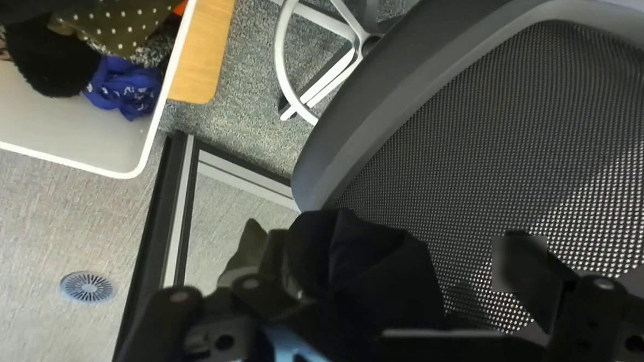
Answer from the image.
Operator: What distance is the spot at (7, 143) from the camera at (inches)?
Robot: 16.0
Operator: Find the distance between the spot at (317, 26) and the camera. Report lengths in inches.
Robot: 49.3
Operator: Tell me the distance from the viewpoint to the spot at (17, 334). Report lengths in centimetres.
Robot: 214.9
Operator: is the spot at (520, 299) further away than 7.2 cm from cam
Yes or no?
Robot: yes
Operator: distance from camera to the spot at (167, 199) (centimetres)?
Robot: 115.6
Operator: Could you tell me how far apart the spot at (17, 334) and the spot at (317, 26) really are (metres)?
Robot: 2.280
